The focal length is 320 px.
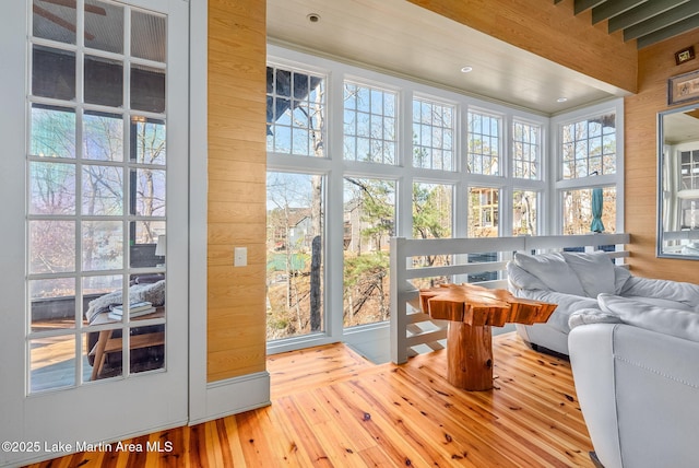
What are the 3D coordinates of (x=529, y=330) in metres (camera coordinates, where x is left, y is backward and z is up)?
(-1.61, -2.90, -0.86)

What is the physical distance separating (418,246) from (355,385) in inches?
46.3

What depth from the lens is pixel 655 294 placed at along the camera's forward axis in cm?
306

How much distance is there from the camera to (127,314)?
5.69 ft

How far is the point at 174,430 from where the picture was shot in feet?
5.79

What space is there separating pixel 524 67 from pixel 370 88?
1618 millimetres

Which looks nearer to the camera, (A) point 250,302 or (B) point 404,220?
(A) point 250,302

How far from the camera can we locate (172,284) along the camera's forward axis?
1.80 m

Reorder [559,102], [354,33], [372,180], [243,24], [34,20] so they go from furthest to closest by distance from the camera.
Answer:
[559,102] → [372,180] → [354,33] → [243,24] → [34,20]

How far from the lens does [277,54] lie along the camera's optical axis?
119 inches

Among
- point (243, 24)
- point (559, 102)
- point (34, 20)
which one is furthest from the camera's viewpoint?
point (559, 102)

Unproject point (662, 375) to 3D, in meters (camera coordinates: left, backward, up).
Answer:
(-1.01, -1.05, -0.46)

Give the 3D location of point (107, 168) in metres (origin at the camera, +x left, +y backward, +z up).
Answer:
(1.26, -1.70, 0.34)

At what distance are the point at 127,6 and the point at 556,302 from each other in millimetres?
3354

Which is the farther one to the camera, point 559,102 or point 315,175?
point 559,102

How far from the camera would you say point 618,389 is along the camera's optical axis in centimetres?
119

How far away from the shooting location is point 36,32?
1.56 meters

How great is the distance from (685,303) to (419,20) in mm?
3267

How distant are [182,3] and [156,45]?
29cm

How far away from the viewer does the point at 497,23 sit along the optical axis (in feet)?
9.08

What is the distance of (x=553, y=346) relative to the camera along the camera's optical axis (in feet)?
8.75

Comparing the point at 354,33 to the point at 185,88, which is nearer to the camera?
the point at 185,88

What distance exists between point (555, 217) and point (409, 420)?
4384mm
